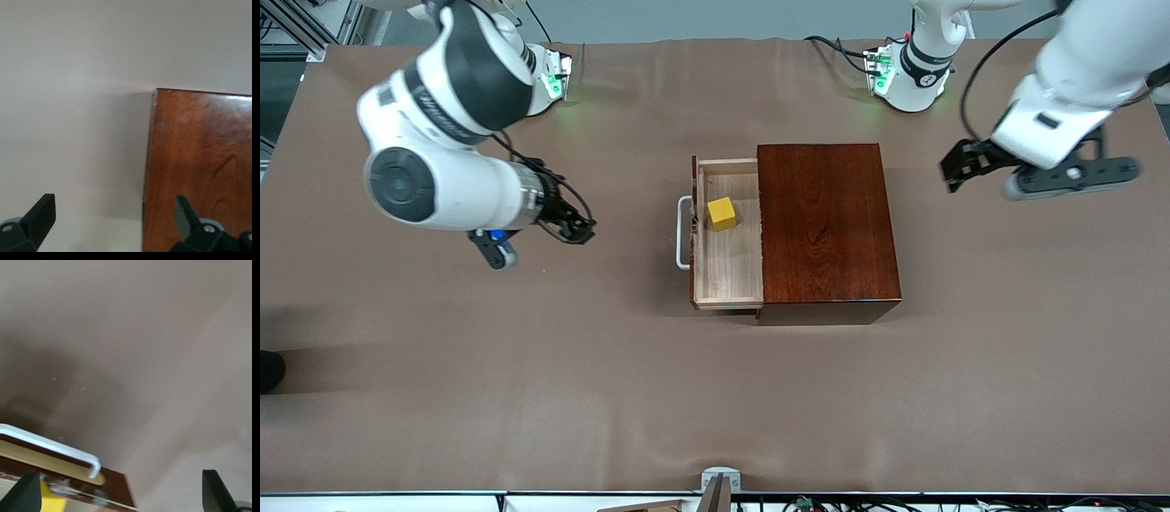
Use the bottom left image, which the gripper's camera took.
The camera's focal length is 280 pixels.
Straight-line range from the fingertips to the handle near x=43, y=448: eleven inches.
